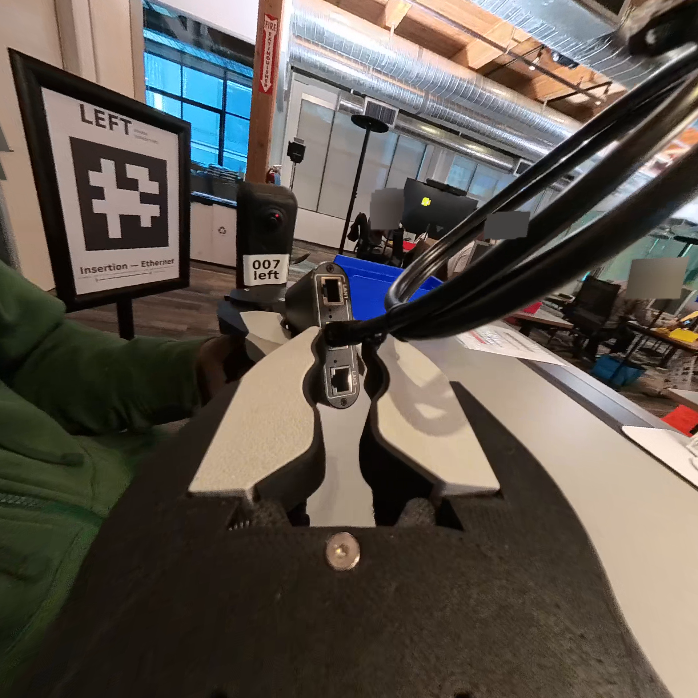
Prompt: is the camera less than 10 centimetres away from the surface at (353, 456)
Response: No

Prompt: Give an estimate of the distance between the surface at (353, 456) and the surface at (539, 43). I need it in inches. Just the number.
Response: 220.2

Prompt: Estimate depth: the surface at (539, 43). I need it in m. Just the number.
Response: 3.601

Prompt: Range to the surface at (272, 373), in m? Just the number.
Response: 0.097

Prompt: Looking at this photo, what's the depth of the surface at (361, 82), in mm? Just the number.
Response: 4381

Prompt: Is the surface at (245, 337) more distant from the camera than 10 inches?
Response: No

